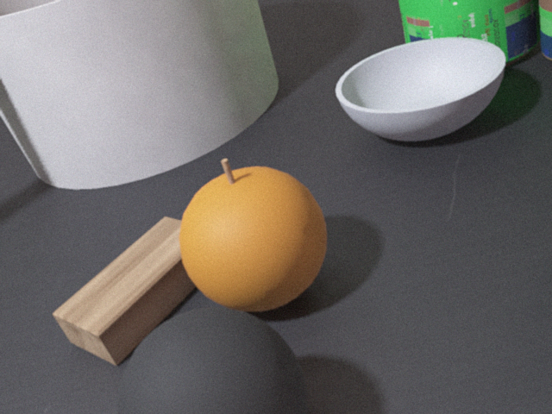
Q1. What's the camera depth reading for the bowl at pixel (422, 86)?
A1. 0.368 metres.

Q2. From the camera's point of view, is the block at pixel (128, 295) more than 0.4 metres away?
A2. No.

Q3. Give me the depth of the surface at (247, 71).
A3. 0.400 metres.

